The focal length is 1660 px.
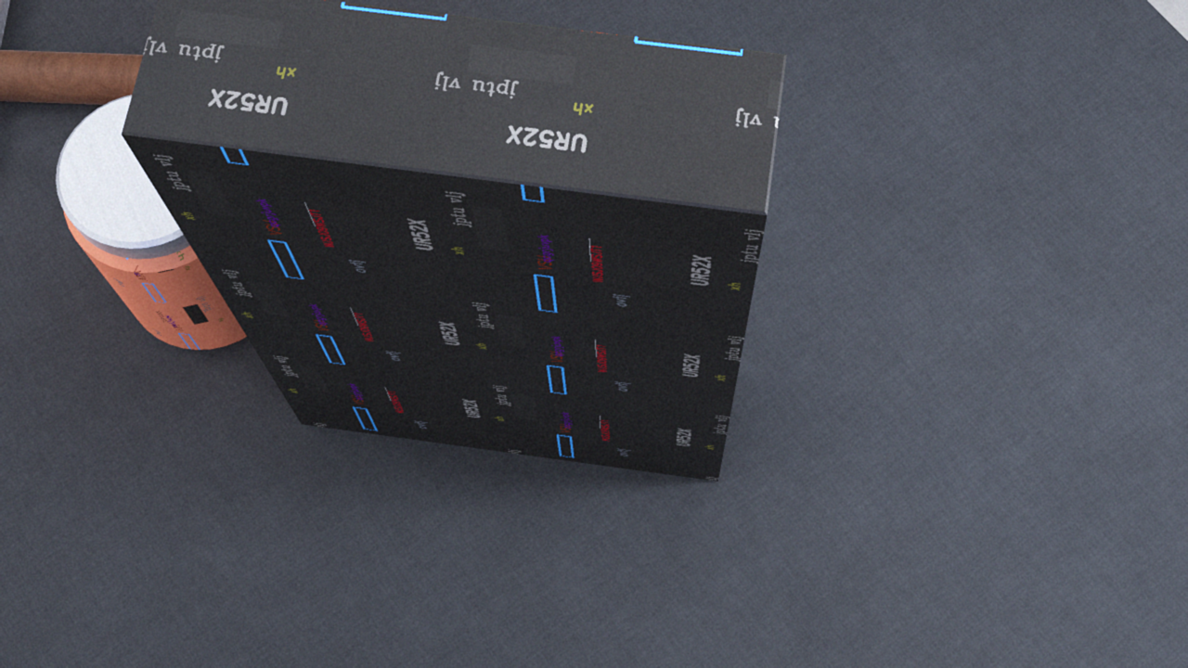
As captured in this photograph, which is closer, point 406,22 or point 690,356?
point 406,22

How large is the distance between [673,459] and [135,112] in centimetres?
31.3

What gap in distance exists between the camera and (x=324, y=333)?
636mm

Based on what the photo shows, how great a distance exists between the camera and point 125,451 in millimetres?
760

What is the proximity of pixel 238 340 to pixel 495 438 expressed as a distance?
0.134 meters

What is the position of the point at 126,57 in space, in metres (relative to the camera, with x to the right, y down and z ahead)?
(-0.227, -0.134, 0.805)

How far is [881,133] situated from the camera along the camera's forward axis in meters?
0.809

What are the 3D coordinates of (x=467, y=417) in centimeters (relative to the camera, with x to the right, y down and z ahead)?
(-5.4, 3.6, 71.3)

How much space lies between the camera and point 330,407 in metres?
0.729

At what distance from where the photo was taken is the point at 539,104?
0.492 metres

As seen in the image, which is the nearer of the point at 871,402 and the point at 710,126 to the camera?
the point at 710,126

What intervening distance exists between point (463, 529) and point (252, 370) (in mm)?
126

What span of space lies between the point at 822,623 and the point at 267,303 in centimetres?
28.3

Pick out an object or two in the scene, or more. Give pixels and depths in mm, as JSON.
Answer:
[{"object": "box", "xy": [471, 219], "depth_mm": 513}]

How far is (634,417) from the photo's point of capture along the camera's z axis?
2.225 ft

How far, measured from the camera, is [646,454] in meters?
0.724

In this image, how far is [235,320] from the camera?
75.2 centimetres

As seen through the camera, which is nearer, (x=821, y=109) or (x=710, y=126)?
(x=710, y=126)
